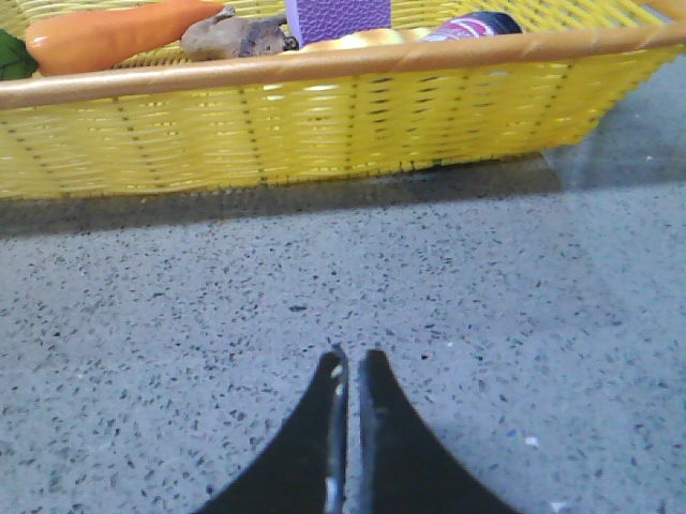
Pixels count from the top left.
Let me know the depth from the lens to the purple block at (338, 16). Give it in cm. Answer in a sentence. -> Measured from the camera, the purple block at (338, 16) is 32.5 cm away.
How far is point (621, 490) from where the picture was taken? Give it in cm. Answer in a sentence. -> The camera is separated from point (621, 490) by 13.3 cm.
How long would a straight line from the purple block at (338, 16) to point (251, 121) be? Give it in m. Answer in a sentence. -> From the purple block at (338, 16) to point (251, 121) it is 0.155 m.
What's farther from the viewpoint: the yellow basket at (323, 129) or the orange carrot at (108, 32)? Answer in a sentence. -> Of the yellow basket at (323, 129) and the orange carrot at (108, 32), the one with the larger depth is the orange carrot.
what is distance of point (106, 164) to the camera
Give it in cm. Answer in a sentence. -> Point (106, 164) lies at roughly 22.3 cm from the camera.
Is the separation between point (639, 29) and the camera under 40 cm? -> Yes.
